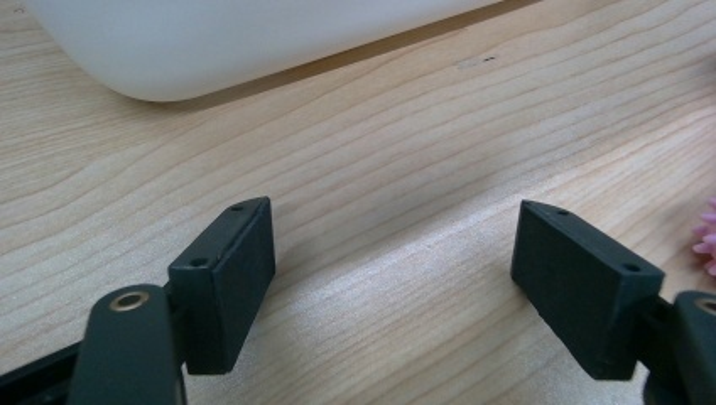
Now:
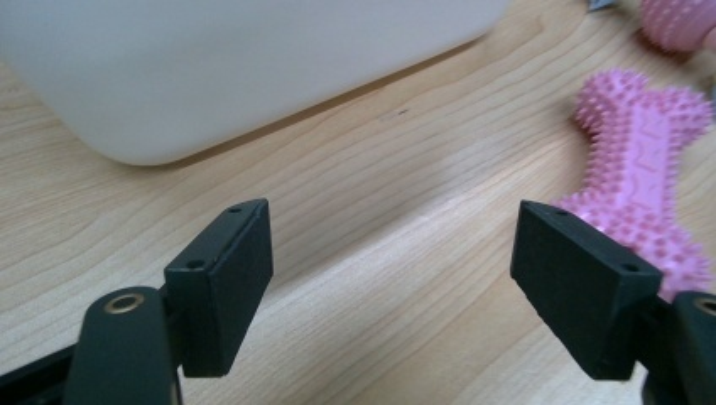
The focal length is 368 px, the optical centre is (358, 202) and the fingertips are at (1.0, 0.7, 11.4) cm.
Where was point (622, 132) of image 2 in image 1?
out of view
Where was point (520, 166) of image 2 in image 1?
[659, 136]
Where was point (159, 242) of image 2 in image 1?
[161, 199]
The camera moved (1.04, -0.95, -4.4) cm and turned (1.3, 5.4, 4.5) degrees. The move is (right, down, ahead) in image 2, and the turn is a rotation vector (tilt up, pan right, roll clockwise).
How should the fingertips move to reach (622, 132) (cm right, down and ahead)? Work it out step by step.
Same point in image 1: out of view, so can't triangulate
Depth ≈ 16.1 cm
Right of the camera ≈ 11.7 cm
Down from the camera ≈ -3.1 cm
Offset = (right, down, depth) - fingertips = (11.7, -3.1, 16.1) - (1.0, 0.7, 11.4) = (10.7, -3.8, 4.7) cm
If I closed now, would that point be between the fingertips? no
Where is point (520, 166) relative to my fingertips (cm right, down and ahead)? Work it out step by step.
Same point in image 1: (659, 136)
Lens distortion: small
Corrected for the turn = (659, 136) rotated by (-1.3, -5.4, -4.5) degrees = (599, 128)
Disparity in x = 599 - 520 = 79 px
Pixels from centre = 599 - 358 = 241 px
Depth = (focal length * move right - pixels from centre * move ahead) / disparity = (368 * 1.04 - 241 * (-4.4)) / 79 = (382.72 - (-1060.4)) / 79 = 1443.12 / 79 = 18.3 cm
Right of the camera = (x - centre x) * depth / focal length = (520 - 358) * 18.3 / 368 = 8.1 cm
Down from the camera = (y - centre y) * depth / focal length = (166 - 202) * 18.3 / 368 = -1.8 cm
Offset = (right, down, depth) - fingertips = (8.1, -1.8, 18.3) - (1.0, 0.7, 11.4) = (7.1, -2.5, 6.9) cm
If I closed now, would that point be between the fingertips? no
